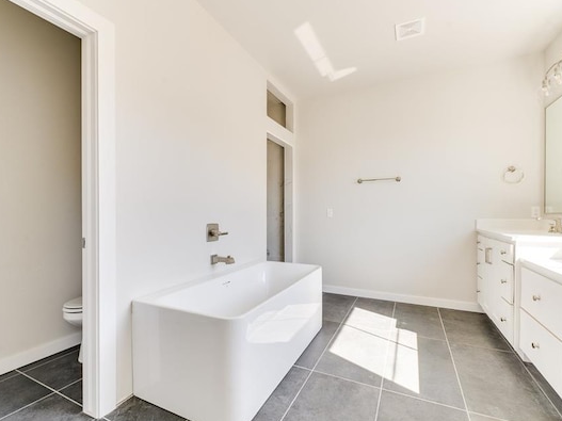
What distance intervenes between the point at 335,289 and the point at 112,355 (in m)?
2.60

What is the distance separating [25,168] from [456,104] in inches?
150

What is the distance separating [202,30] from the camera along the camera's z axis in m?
2.09

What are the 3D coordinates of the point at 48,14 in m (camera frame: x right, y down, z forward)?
(-1.03, -0.87, 1.22)

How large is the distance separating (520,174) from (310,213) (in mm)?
2148

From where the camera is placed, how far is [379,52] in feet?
8.64

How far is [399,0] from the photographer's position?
6.47 ft

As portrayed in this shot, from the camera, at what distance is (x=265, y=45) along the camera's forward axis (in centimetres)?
252

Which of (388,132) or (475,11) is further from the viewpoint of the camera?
(388,132)

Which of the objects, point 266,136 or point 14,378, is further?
point 266,136

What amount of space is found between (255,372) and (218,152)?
63.2 inches

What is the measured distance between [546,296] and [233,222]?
209 centimetres

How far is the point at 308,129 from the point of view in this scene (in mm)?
3648

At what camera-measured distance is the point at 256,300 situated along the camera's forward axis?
2.44 meters

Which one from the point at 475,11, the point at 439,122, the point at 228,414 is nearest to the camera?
the point at 228,414

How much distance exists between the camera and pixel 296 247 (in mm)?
3683

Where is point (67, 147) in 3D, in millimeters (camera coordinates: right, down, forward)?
(-1637, -480, 2095)

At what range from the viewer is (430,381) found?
5.40 ft

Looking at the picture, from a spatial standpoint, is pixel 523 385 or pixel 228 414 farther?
pixel 523 385

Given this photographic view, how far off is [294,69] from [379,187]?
1592mm

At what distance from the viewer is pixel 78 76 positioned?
2145 mm

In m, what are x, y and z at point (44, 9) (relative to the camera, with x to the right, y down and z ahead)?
(-1.03, -0.87, 1.19)

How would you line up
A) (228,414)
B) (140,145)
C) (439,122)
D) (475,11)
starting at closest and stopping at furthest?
(228,414) < (140,145) < (475,11) < (439,122)
